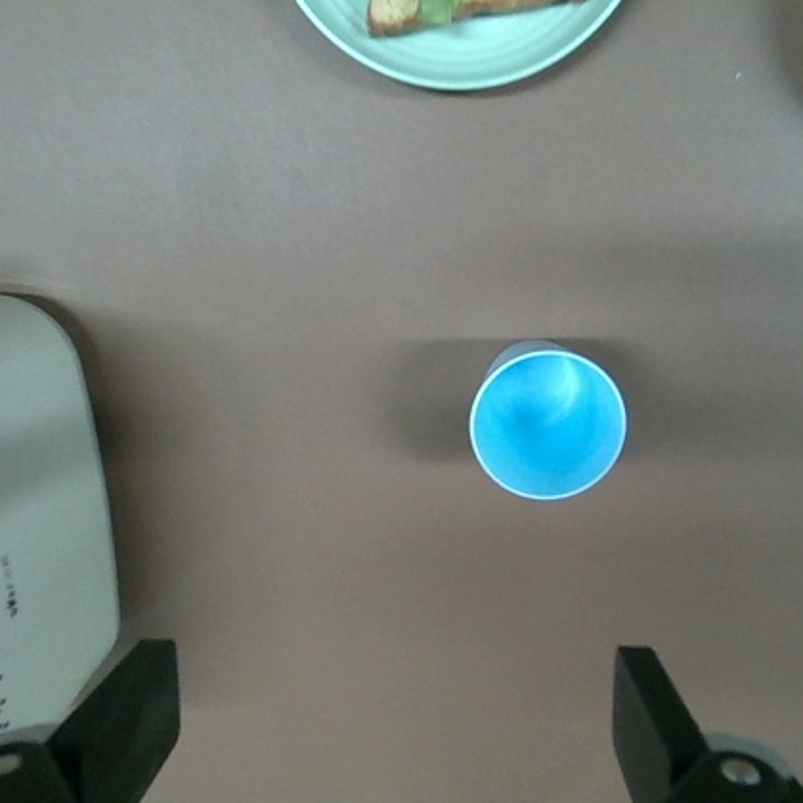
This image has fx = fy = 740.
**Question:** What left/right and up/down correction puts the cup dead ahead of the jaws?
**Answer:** Right: 7.4 centimetres and up: 2.8 centimetres.

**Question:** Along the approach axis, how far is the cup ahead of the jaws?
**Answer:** 28.9 centimetres.

